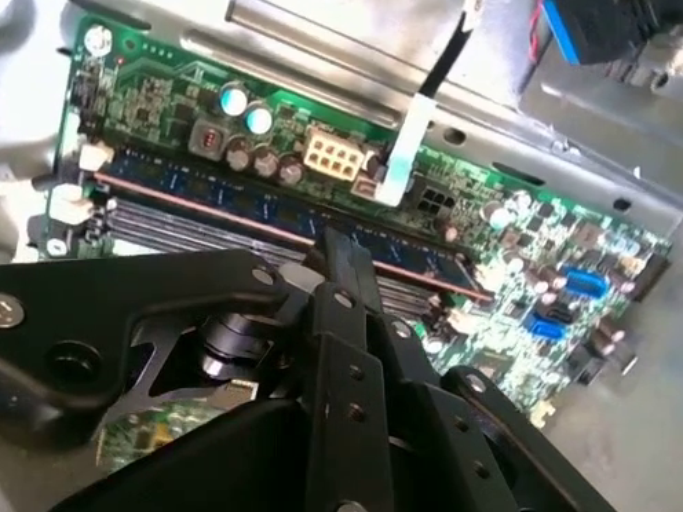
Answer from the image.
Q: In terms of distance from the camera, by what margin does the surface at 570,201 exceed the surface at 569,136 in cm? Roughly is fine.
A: 4 cm
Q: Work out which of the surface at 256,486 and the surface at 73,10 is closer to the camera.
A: the surface at 256,486
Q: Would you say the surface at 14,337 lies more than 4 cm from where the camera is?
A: yep
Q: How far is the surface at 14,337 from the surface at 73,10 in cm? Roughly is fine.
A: 14 cm
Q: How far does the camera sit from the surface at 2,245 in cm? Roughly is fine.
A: 20 cm
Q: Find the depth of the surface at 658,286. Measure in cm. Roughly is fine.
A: 24 cm
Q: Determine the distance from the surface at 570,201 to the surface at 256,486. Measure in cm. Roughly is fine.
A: 19 cm
